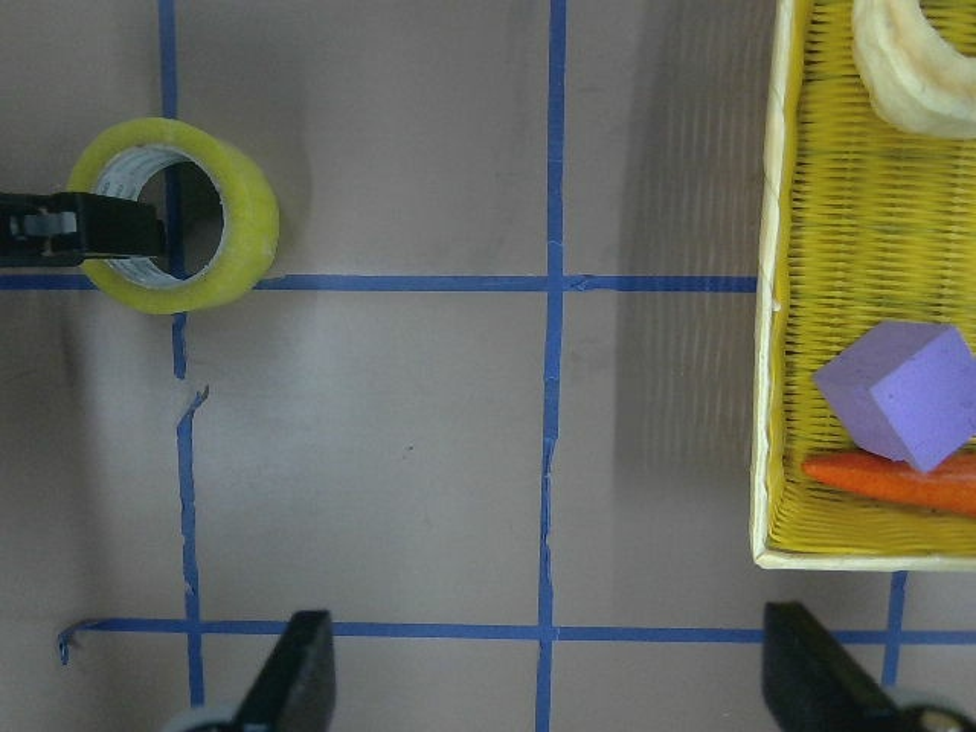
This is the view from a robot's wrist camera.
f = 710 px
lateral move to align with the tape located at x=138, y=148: left: 21.5 cm
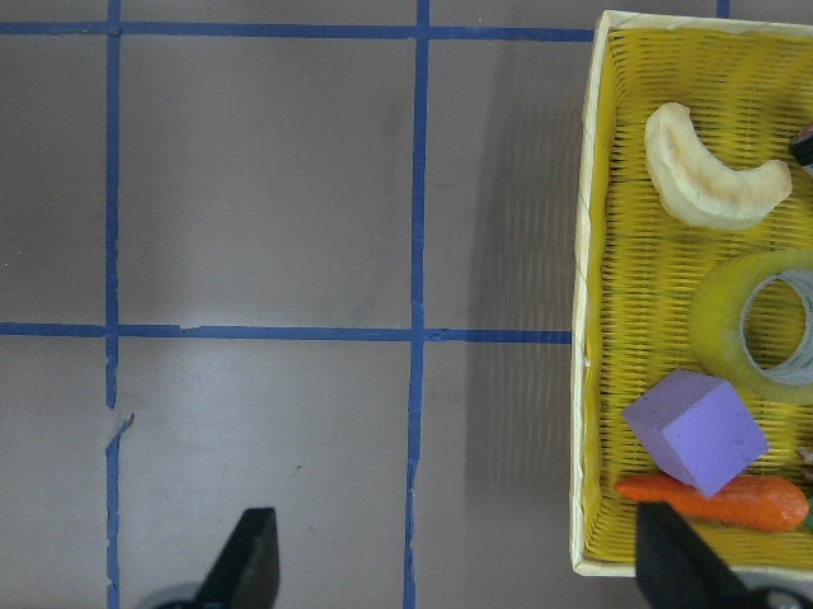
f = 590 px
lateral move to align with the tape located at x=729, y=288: right: 21.5 cm
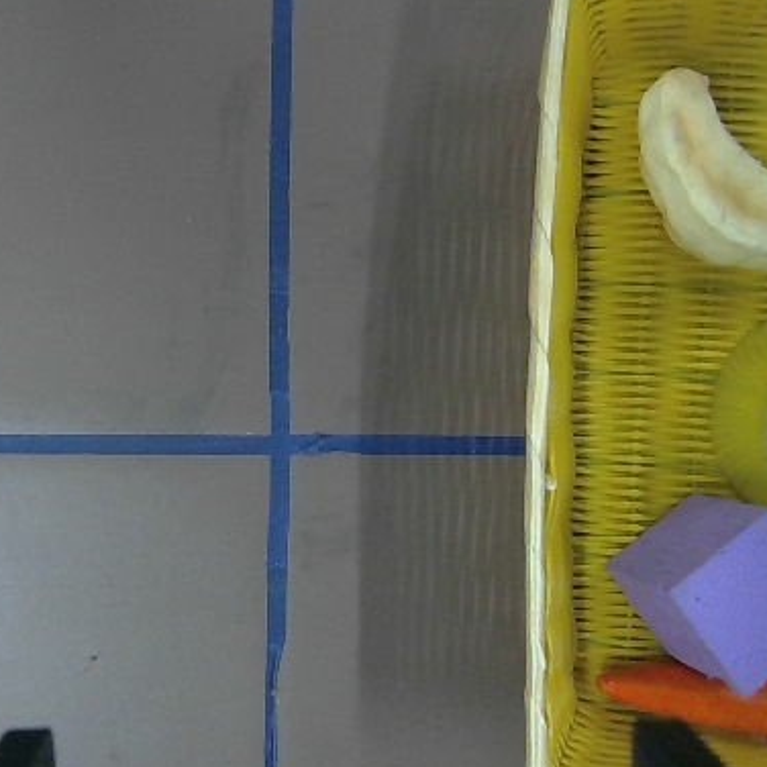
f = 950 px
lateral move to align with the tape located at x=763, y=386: right: 20.9 cm
